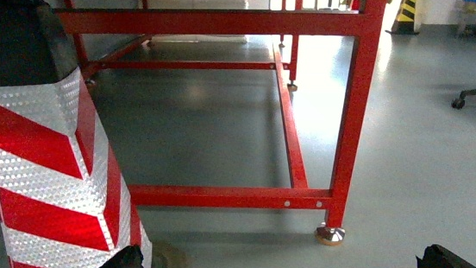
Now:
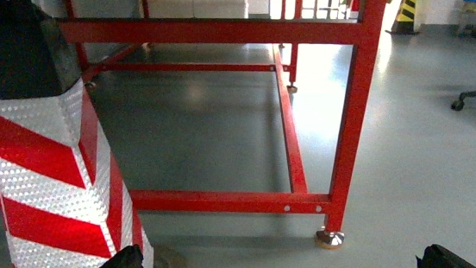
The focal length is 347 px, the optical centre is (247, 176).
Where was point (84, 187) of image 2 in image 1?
[80, 177]
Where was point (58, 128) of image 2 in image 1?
[54, 116]
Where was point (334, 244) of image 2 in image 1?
[334, 240]
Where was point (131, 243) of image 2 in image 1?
[129, 237]
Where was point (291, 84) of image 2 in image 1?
[291, 82]
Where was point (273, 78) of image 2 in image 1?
[273, 76]
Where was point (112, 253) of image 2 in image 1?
[110, 247]
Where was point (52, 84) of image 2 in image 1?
[48, 70]
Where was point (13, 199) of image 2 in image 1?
[8, 189]
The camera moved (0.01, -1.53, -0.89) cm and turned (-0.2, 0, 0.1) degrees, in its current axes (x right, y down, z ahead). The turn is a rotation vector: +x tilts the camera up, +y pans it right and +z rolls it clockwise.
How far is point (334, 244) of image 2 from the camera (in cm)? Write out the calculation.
In image 1: (334, 240)
Lens distortion: small
Corrected for the turn = (334, 240) rotated by (0.2, 0, -0.1) degrees = (334, 239)
Parallax in y = 239 − 244 = -5 px, too small to triangulate
Estimated depth ≈ 92.4 cm
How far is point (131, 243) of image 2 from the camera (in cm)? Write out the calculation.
In image 1: (129, 237)
Lens distortion: small
Corrected for the turn = (129, 237) rotated by (0.2, 0, -0.1) degrees = (129, 236)
Parallax in y = 236 − 243 = -7 px, too small to triangulate
Estimated depth ≈ 64.9 cm
